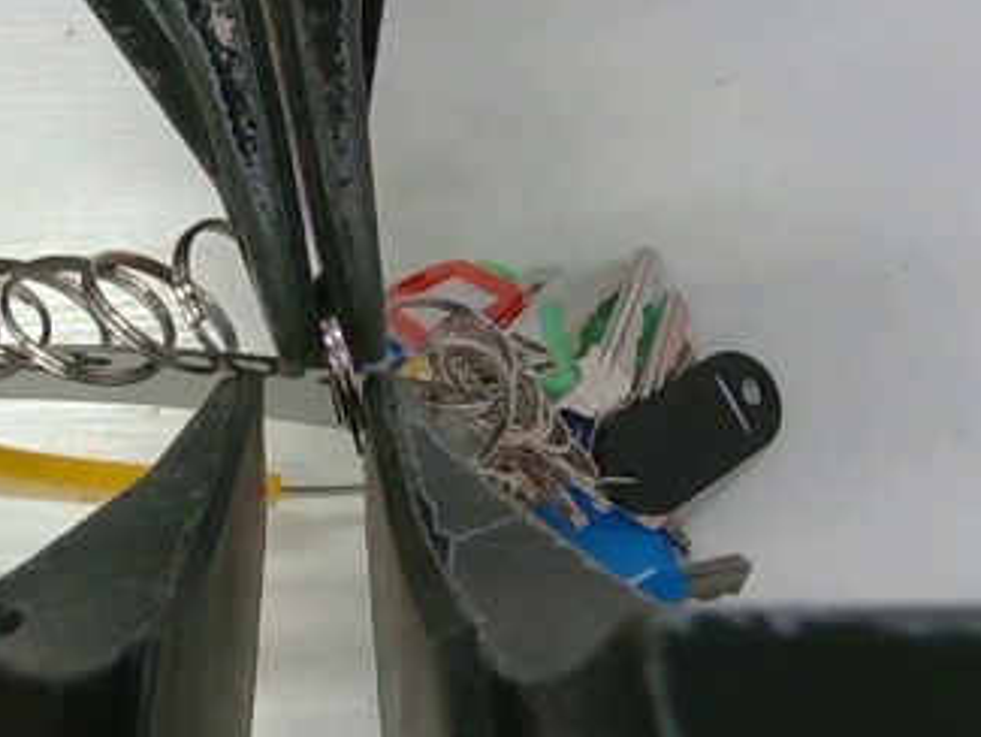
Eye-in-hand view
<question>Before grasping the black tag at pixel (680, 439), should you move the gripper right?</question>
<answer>yep</answer>
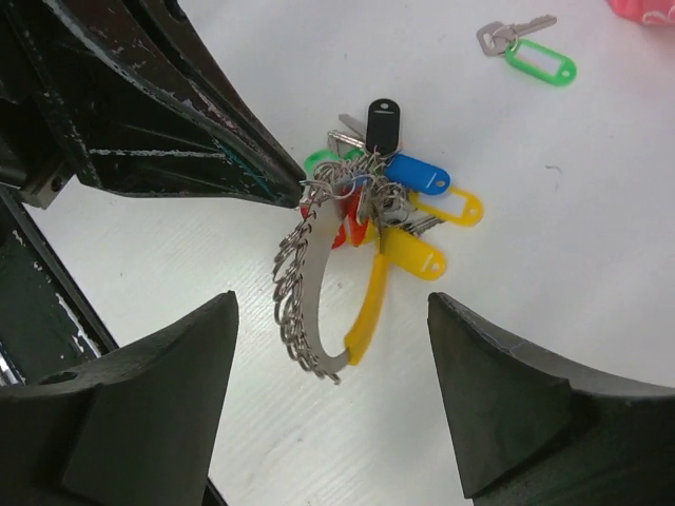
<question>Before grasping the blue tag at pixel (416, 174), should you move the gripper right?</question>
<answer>yep</answer>
